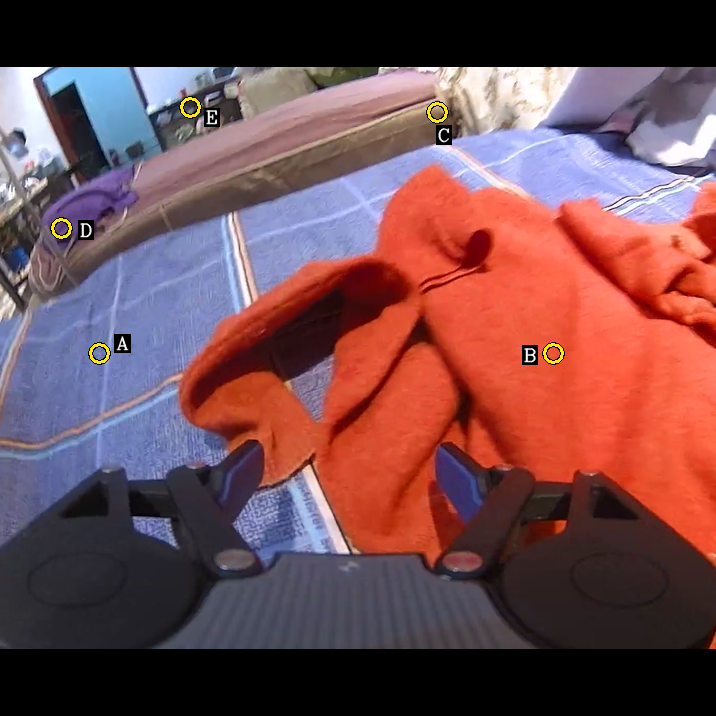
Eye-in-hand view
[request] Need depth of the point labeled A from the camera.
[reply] roughly 33.8 cm
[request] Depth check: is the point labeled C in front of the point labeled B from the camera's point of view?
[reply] no
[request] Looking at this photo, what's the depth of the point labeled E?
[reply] roughly 367.3 cm
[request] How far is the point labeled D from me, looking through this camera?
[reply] roughly 69.2 cm
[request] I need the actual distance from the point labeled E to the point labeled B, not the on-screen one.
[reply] roughly 506.5 cm
